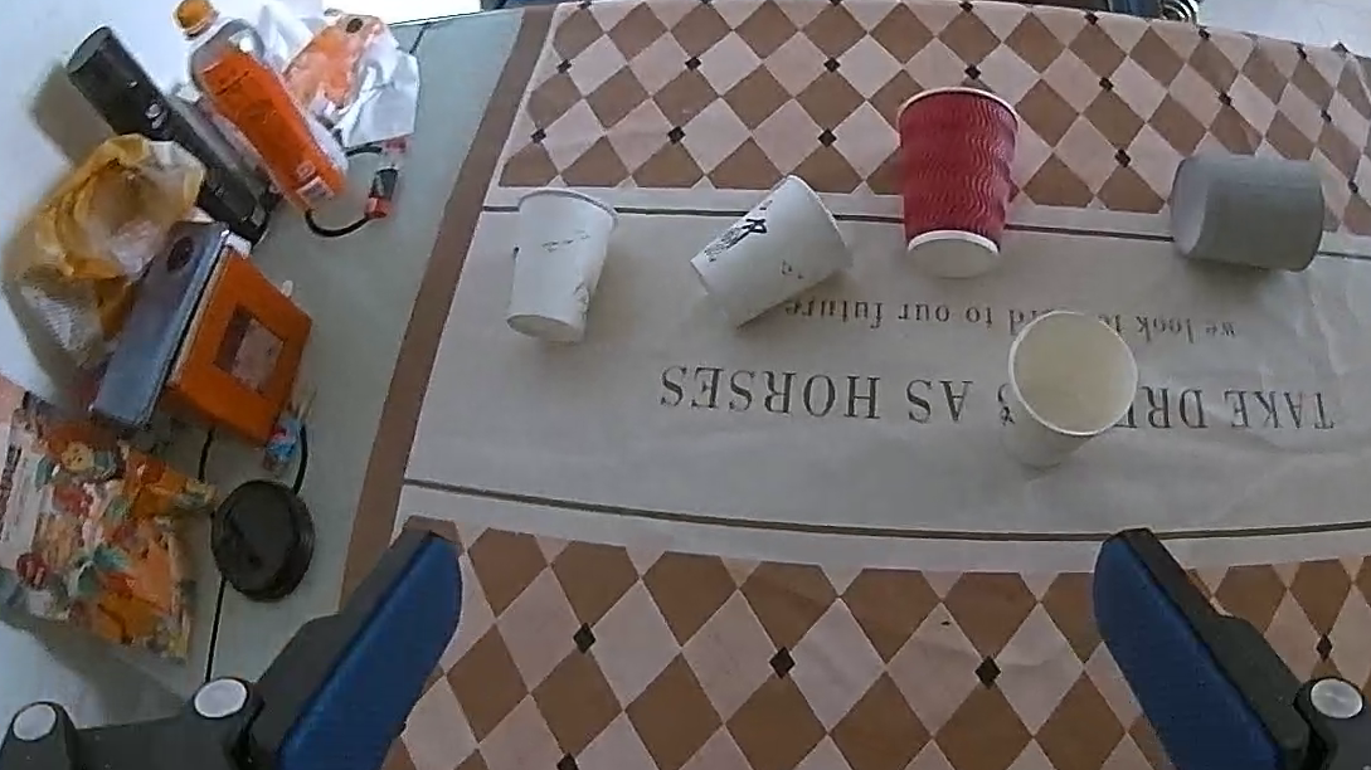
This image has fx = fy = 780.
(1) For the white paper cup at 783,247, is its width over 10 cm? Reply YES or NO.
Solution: NO
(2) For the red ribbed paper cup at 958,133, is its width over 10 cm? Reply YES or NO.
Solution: NO
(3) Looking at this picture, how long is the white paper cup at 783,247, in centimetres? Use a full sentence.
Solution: Physically, the white paper cup at 783,247 is about 9.1 cm in length.
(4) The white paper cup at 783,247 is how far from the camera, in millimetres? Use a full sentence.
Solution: The estimated depth of the white paper cup at 783,247 from the camera is 491 mm.
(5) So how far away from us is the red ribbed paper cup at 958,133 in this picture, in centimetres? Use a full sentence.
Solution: The camera is separated from the red ribbed paper cup at 958,133 by 50.3 cm.
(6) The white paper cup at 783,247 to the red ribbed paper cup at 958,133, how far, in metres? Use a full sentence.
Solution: The vector from the white paper cup at 783,247 to the red ribbed paper cup at 958,133 has a length of 0.143 m.
